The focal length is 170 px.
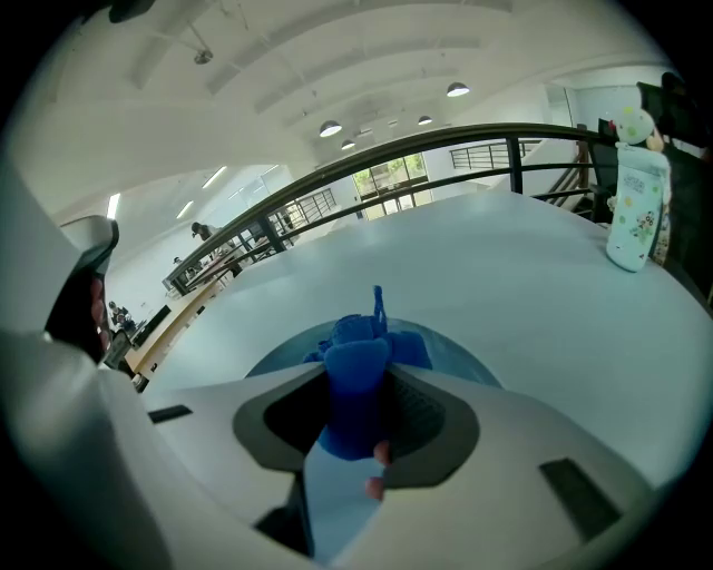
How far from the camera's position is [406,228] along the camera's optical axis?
0.443m

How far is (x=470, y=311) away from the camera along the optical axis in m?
0.167

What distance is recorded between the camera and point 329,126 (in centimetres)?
288.7

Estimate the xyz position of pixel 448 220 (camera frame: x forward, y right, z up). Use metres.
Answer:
(0.393, 0.241, 0.149)

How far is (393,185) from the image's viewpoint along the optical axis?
629.3 centimetres

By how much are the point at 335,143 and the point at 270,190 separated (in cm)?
299.7

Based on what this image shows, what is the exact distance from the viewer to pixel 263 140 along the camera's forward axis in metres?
3.046

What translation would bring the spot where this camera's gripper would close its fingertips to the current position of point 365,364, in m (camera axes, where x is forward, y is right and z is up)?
(-0.019, 0.012, 0.004)

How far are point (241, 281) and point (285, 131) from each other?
580.3 cm

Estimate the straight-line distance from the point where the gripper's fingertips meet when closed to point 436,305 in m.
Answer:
0.139

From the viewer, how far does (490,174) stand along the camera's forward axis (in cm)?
63.1

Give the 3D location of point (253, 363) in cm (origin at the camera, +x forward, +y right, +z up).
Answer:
(21.5, -15.7, -13.1)

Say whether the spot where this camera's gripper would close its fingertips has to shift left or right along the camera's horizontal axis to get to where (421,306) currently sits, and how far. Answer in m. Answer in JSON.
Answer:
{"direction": "right", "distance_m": 0.089}

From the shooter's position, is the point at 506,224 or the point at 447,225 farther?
the point at 447,225

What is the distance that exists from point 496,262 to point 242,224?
1.151 meters

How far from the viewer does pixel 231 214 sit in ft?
14.594

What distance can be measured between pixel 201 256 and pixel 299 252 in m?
1.114

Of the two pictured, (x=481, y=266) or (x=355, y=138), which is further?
(x=355, y=138)

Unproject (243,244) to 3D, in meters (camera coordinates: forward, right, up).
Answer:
(2.314, -1.775, 0.528)

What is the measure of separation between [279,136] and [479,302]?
18.984 ft

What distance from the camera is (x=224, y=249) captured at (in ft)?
7.327

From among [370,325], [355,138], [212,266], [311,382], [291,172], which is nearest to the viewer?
[311,382]

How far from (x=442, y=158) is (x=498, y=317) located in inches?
300.42

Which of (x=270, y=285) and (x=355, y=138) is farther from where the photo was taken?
(x=355, y=138)

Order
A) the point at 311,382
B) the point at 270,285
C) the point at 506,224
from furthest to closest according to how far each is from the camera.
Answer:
the point at 270,285 → the point at 506,224 → the point at 311,382

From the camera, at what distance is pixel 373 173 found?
6041 millimetres

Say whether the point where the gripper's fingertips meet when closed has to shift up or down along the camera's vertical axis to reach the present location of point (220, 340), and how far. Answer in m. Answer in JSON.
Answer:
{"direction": "down", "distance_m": 0.087}
